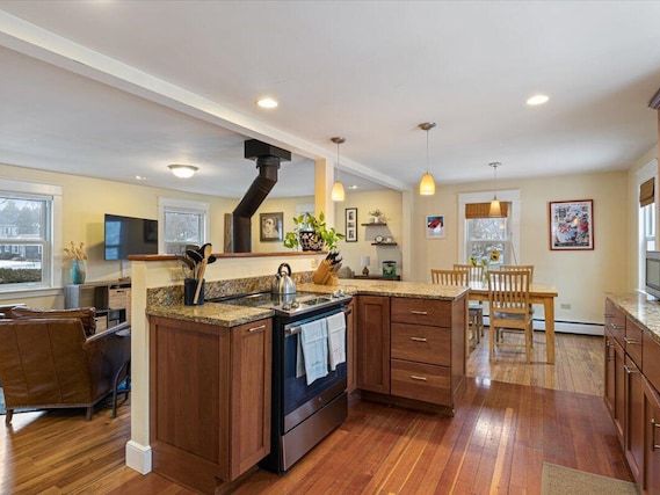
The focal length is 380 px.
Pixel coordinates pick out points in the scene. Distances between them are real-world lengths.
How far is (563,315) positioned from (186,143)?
5.46 meters

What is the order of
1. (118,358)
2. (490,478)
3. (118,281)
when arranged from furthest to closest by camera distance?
1. (118,281)
2. (118,358)
3. (490,478)

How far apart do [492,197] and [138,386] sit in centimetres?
540

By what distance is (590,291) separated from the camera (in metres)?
5.26

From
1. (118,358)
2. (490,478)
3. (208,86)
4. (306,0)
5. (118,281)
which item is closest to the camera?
(306,0)

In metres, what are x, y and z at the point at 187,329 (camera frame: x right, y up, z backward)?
(-0.75, -0.43, -1.99)

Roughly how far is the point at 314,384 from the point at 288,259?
128 cm

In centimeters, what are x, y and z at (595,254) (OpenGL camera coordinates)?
(369, -10, -521)

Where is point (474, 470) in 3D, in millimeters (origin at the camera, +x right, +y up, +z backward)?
(817, -1255, -2119)

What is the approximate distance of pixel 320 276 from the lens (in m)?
3.48

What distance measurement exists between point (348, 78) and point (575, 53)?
1253 mm

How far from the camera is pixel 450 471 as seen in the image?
2110 millimetres

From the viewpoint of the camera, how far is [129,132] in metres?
3.42

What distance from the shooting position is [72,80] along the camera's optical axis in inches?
92.8

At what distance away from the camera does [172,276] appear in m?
2.28

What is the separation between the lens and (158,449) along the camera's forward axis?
2.12m

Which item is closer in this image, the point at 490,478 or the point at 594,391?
the point at 490,478

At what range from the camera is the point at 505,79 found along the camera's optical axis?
2.34 metres

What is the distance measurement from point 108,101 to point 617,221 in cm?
600

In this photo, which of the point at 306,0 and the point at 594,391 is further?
the point at 594,391

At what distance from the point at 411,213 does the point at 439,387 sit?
4.03 m

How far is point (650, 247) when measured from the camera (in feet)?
14.0

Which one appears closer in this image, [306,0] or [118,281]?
[306,0]
